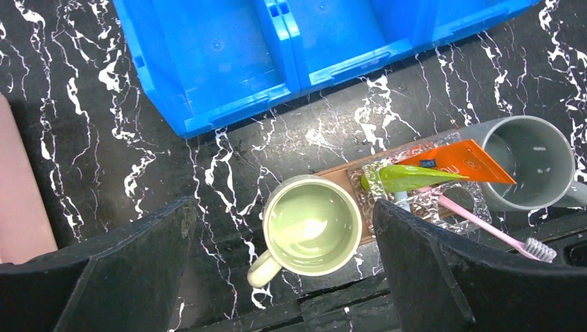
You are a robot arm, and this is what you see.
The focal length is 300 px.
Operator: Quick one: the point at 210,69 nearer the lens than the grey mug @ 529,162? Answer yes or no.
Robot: No.
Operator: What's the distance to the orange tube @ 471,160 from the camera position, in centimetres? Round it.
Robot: 23 cm.
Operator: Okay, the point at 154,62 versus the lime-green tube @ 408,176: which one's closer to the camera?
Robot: The lime-green tube @ 408,176.
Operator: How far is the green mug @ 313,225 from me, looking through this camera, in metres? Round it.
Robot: 0.36 m.
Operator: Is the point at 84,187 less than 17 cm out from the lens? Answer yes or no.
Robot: No.
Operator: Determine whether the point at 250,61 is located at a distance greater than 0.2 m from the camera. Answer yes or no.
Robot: Yes.
